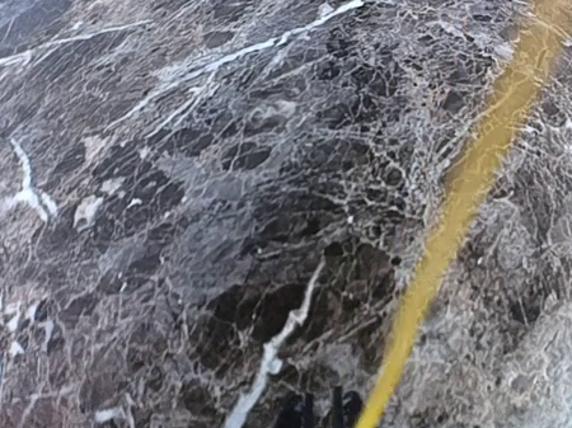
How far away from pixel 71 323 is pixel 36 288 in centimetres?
2.5

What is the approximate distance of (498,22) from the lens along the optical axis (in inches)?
7.55

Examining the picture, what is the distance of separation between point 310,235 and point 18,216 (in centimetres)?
13.2

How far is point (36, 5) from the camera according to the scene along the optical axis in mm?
288

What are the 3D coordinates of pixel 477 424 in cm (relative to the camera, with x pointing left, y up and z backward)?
(-5.3, -6.1, -10.7)

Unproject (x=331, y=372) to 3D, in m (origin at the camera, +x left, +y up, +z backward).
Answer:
(-0.013, -0.047, -0.123)

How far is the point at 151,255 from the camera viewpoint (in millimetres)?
153

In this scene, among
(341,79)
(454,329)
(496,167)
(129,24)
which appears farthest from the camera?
(129,24)

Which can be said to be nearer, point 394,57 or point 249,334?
point 249,334

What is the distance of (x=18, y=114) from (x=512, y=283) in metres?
0.253

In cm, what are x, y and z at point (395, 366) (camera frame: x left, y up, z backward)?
(-3.2, -4.5, -12.1)

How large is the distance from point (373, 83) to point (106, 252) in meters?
0.130

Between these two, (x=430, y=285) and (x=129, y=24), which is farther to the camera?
(x=129, y=24)

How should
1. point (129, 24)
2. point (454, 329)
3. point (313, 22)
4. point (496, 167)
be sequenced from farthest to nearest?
1. point (129, 24)
2. point (313, 22)
3. point (496, 167)
4. point (454, 329)

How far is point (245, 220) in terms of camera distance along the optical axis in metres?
0.155

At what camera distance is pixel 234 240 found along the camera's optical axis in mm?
151

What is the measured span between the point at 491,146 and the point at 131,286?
0.143 metres

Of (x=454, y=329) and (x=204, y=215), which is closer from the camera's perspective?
(x=454, y=329)

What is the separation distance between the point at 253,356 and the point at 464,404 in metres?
0.064

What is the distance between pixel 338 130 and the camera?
169 millimetres

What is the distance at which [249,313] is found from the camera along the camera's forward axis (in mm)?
137

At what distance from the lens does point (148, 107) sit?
194 millimetres

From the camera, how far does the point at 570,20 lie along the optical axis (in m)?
0.187
